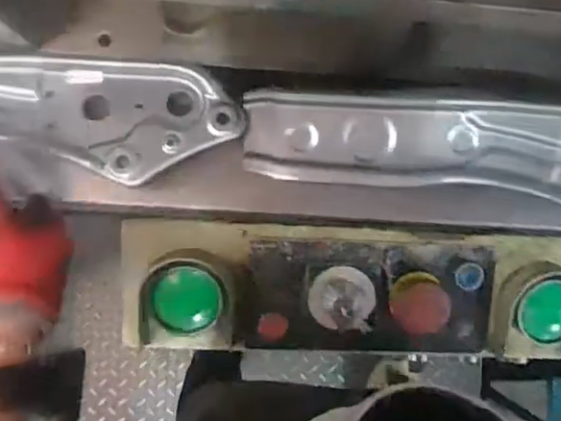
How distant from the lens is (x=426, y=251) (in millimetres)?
646

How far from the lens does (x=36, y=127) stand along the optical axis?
618 millimetres

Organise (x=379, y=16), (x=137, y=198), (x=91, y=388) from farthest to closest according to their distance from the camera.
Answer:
(x=91, y=388) → (x=137, y=198) → (x=379, y=16)

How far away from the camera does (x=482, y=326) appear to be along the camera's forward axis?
65.9 centimetres

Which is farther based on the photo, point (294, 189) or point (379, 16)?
point (294, 189)

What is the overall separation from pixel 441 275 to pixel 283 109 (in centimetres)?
24.1

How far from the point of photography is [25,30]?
23.30 inches

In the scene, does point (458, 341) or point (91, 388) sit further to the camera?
point (91, 388)

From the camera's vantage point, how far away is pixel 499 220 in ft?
2.010

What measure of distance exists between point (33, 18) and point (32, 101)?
76mm

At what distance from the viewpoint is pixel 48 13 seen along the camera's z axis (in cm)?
58.9

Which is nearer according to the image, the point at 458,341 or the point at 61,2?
the point at 61,2

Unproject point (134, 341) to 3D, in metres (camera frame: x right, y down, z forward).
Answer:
(-0.142, 0.130, 0.648)

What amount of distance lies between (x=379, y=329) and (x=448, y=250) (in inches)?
4.26

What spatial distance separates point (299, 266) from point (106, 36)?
0.281 metres

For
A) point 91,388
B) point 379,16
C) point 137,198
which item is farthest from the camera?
point 91,388

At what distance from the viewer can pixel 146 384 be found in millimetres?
833

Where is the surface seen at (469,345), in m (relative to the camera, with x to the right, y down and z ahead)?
(0.200, 0.143, 0.658)

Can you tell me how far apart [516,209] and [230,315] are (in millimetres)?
307

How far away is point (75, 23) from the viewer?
1.972 feet

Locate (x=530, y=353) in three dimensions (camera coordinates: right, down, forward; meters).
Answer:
(0.278, 0.158, 0.685)

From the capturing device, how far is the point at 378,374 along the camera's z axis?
80.5 centimetres

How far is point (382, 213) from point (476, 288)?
0.419 ft
